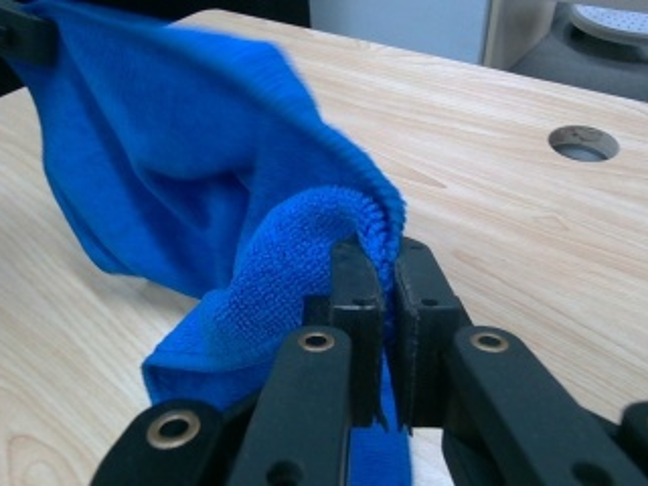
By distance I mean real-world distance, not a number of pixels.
The spot at pixel (21, 278) lies at a distance from the spot at pixel (77, 458) of about 0.146 m.
Along the camera's viewing axis, the spot at pixel (464, 130) is 0.360 m out.
The spot at pixel (124, 90) has a depth from the camera of 0.205 m.
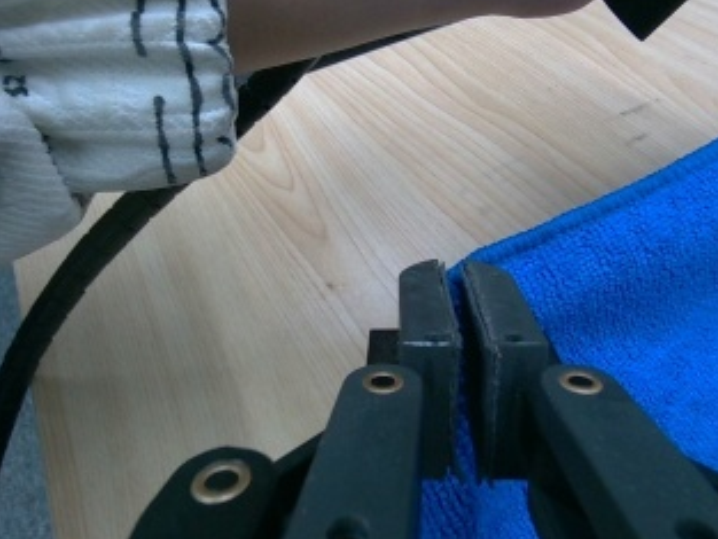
The spot at pixel (235, 177) lies at a distance from the spot at pixel (645, 81) of about 0.247 m.
Along the camera's viewing axis, the spot at pixel (645, 81) is 0.285 m out.
The spot at pixel (475, 99) has a depth from the camera of 0.291 m.
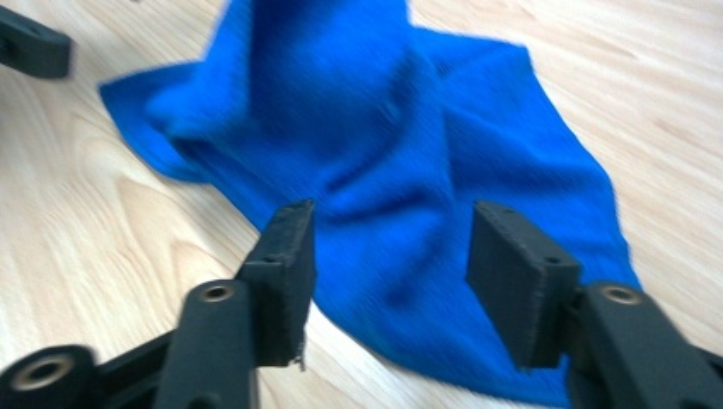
The spot at pixel (589, 55) lies at a distance from the spot at pixel (572, 261) of about 0.229 m.
Along the camera's viewing axis, the spot at pixel (435, 348) is 0.131 m out.
The spot at pixel (418, 126) has a depth from the camera of 0.146 m.
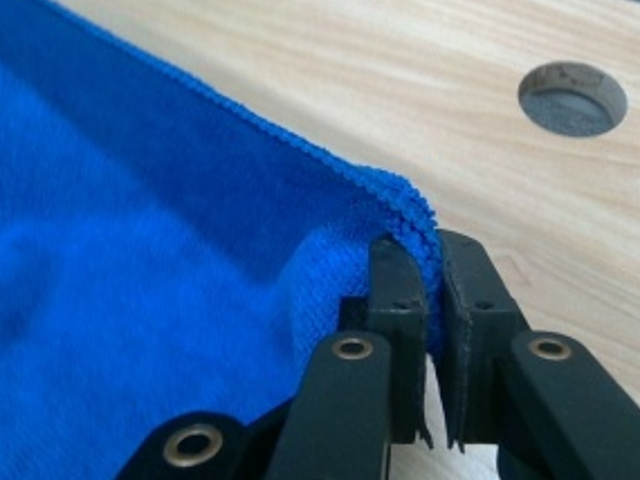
The spot at pixel (380, 384) lies at a distance from the spot at pixel (236, 211) of about 0.129 m.
Along the camera's viewing axis, the spot at pixel (268, 292) is 0.181 m out.
The spot at pixel (236, 211) has a depth from the camera of 0.182 m.
